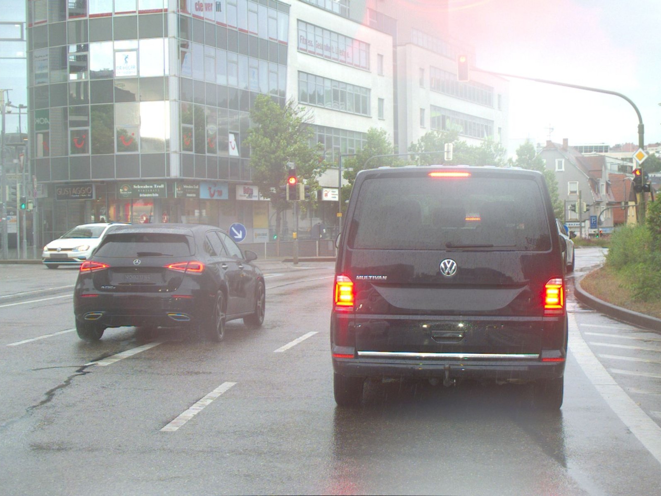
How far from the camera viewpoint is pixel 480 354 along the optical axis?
1059 centimetres

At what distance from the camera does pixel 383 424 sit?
1073 centimetres

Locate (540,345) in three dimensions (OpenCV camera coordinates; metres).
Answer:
(1.58, 0.73, 10.59)

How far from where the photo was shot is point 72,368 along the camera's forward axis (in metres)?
14.5

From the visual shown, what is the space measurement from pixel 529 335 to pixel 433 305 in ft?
2.45

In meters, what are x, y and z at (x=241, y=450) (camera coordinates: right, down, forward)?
(-0.64, 1.45, 10.20)

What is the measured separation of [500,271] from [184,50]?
70.1 meters

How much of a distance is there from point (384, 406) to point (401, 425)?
7.7 inches

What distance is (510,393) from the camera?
10.7 m

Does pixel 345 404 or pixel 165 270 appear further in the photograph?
pixel 165 270

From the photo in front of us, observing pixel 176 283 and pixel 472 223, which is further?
pixel 176 283

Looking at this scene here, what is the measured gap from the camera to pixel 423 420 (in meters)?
10.7

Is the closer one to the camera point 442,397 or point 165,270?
point 442,397

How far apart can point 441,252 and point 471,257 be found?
0.23 meters

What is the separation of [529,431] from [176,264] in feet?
22.9

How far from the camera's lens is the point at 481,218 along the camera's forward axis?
10678mm

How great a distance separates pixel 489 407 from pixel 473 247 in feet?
3.92

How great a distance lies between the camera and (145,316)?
54.4ft

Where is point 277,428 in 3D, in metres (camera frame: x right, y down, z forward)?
(-0.40, 1.35, 10.71)

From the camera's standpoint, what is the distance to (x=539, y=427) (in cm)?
1053

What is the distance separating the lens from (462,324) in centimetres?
1063
